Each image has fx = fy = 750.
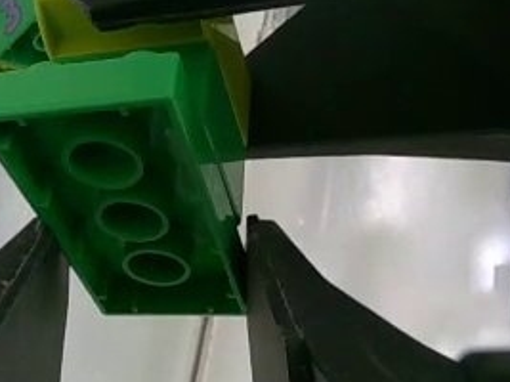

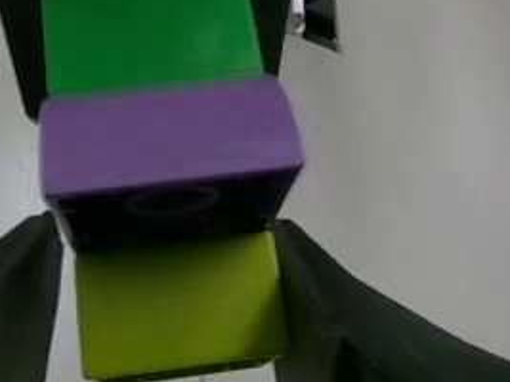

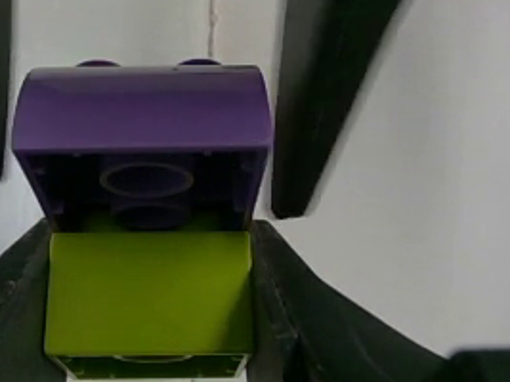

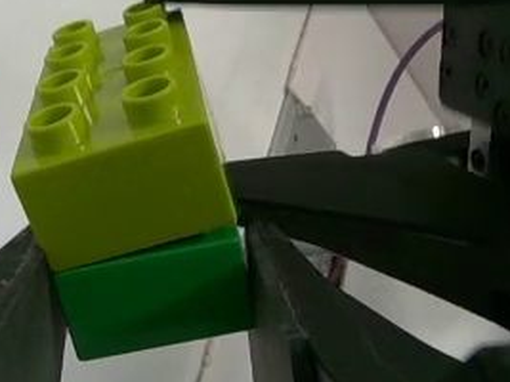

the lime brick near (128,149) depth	0.11 metres.
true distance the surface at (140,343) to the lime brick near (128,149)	0.04 metres.
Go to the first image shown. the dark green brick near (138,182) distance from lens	0.13 metres.
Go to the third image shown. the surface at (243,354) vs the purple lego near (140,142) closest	The purple lego near (140,142).
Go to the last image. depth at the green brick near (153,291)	0.13 metres.
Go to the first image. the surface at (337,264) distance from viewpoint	0.52 metres.
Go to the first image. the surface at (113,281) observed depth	0.15 metres.
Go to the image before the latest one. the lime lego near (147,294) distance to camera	0.12 metres.
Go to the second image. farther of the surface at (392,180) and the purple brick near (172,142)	The surface at (392,180).
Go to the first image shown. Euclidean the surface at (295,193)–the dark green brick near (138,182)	0.35 metres.
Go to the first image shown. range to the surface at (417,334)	0.62 metres.
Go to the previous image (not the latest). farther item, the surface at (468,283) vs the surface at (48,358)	The surface at (468,283).
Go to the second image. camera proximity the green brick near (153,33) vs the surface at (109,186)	The surface at (109,186).
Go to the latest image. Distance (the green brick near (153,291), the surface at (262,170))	0.06 metres.
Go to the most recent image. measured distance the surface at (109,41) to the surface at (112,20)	0.35 metres.
